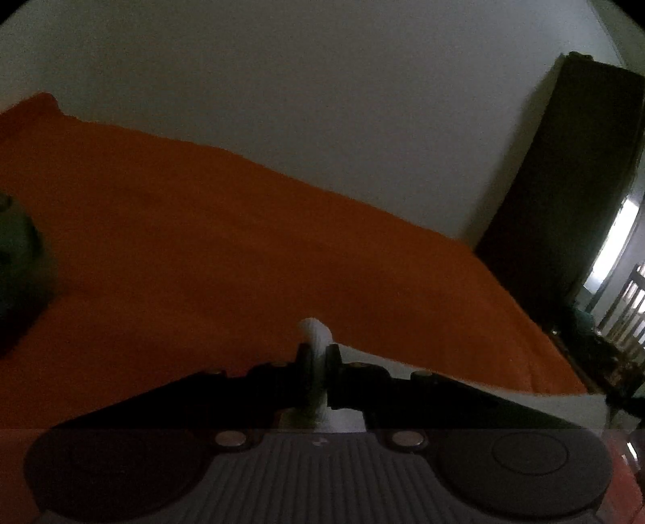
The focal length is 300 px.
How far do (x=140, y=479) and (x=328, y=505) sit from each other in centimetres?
3.7

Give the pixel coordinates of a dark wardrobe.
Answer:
(564,181)

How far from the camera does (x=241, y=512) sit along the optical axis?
0.037 m

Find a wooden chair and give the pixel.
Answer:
(629,306)

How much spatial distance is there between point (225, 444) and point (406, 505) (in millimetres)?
39

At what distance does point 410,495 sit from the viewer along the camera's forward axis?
0.134ft

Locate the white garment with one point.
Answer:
(317, 331)

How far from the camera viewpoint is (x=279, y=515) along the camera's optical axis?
0.037 metres

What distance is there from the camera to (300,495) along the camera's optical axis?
42mm

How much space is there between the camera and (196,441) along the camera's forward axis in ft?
0.177

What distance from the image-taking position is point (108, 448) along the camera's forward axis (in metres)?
0.043

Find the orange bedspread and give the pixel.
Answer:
(202, 262)

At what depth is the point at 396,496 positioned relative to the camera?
0.135 feet

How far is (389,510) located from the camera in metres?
0.039

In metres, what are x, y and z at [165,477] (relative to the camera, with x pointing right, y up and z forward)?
(-0.031, -0.040, 0.041)

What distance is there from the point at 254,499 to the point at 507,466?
1.97 inches

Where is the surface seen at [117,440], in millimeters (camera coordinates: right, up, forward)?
(-46, -38, 47)

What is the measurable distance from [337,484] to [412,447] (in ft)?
0.061
